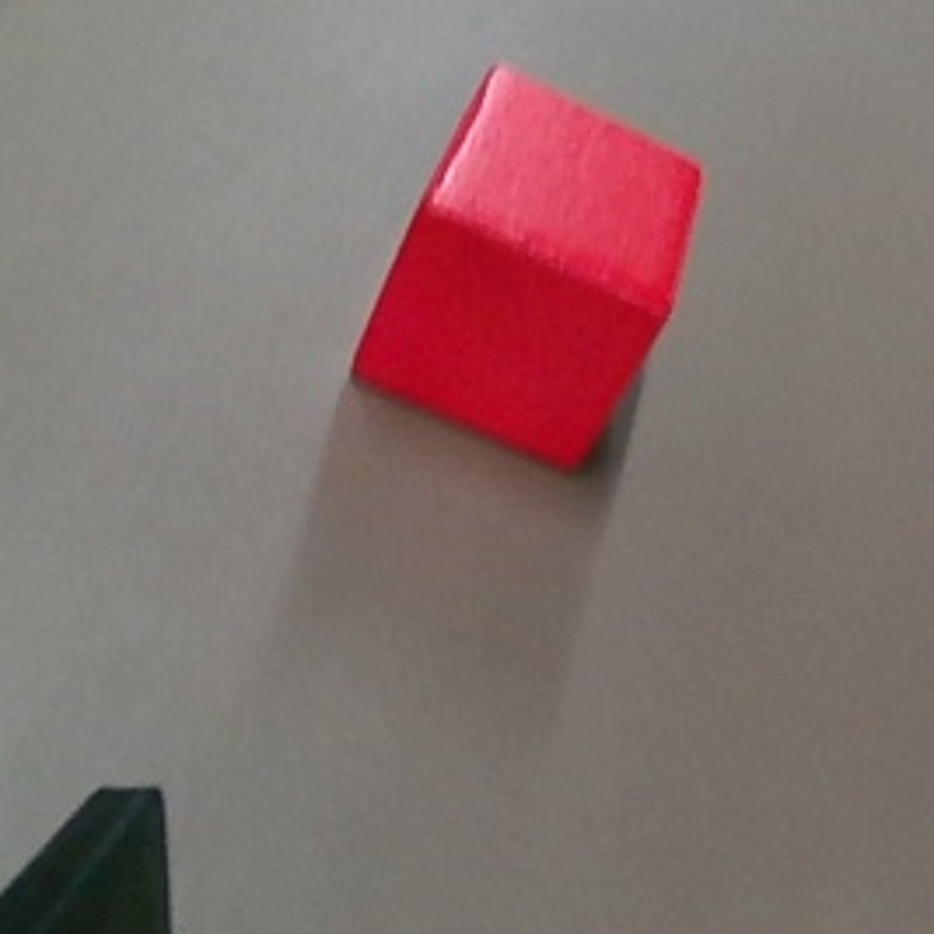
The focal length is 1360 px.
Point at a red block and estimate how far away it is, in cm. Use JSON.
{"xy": [529, 288], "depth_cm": 24.5}
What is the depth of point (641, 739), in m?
0.23
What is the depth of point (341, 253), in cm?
28.7
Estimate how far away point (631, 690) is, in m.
0.24
